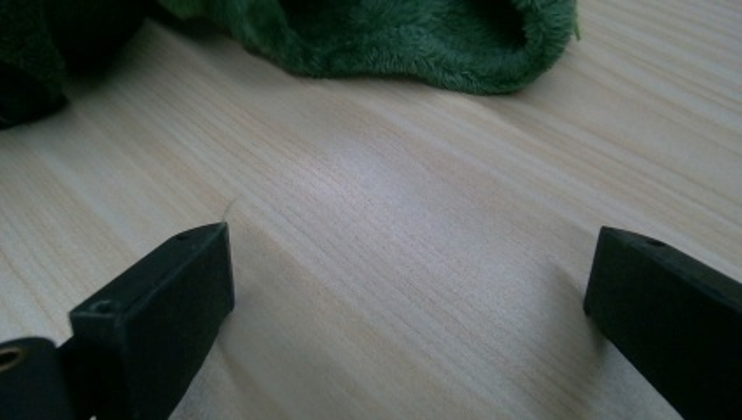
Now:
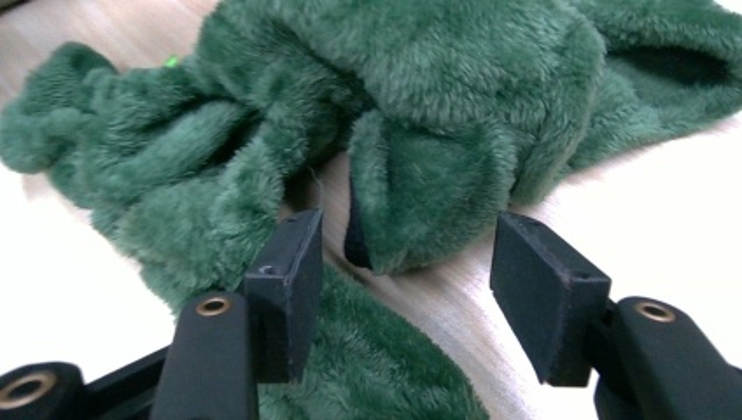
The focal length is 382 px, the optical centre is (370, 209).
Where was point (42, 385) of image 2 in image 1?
on the gripper
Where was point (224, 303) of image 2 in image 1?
on the gripper
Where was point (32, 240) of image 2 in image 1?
out of view
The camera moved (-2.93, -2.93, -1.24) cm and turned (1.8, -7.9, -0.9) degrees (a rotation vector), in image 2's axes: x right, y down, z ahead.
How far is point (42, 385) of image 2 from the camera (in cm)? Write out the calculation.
Same point in image 1: it moves with the camera, so can't triangulate
Depth ≈ 5.3 cm
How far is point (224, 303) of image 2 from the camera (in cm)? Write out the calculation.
Same point in image 1: it moves with the camera, so can't triangulate
Depth ≈ 6.5 cm
